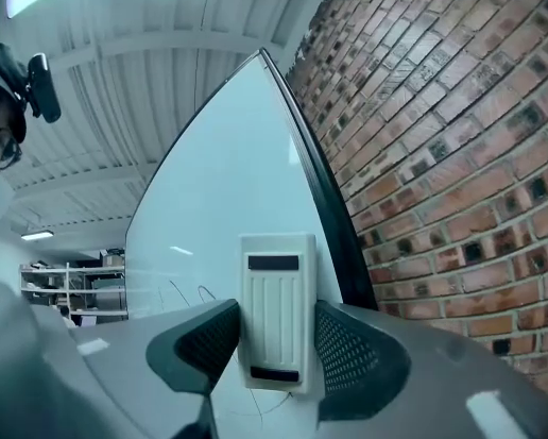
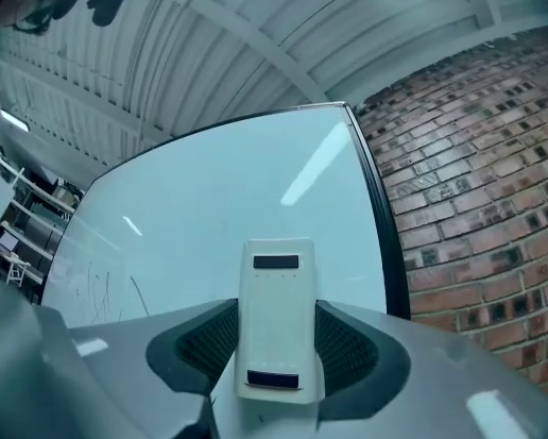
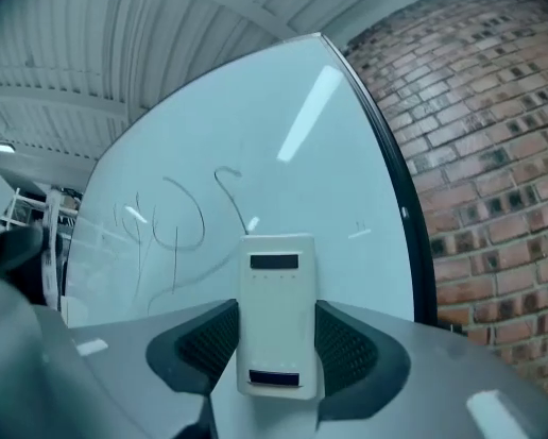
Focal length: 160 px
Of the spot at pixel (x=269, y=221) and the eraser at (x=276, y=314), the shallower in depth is the eraser at (x=276, y=314).
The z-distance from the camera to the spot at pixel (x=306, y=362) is 3.0 inches.
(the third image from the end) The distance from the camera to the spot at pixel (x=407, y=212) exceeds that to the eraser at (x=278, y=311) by 10.5 inches.
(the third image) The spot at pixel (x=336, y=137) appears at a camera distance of 6.0 inches.
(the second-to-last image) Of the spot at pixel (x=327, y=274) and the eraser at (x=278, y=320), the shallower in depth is the eraser at (x=278, y=320).
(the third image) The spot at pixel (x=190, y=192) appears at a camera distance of 7.6 inches.
